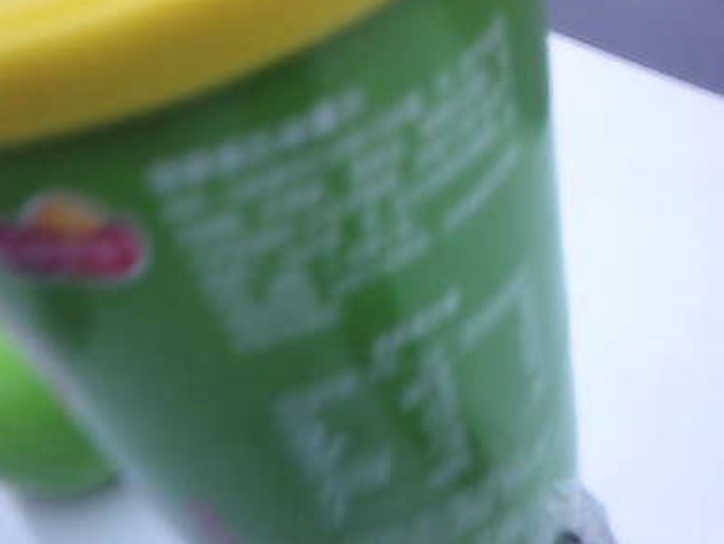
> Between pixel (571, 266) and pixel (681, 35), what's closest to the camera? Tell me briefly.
It looks like pixel (571, 266) is nearer.
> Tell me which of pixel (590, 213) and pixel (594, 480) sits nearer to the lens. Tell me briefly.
I'd say pixel (594, 480).
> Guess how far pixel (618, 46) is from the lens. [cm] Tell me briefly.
The camera is 82.2cm from pixel (618, 46).
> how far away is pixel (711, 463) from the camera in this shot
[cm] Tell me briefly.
Looks like 24.2cm.
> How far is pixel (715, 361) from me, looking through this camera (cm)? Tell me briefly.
That's 26.2cm.
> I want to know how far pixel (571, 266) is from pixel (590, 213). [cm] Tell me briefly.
roughly 2.5cm
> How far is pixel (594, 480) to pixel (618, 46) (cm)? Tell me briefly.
Roughly 66.1cm.
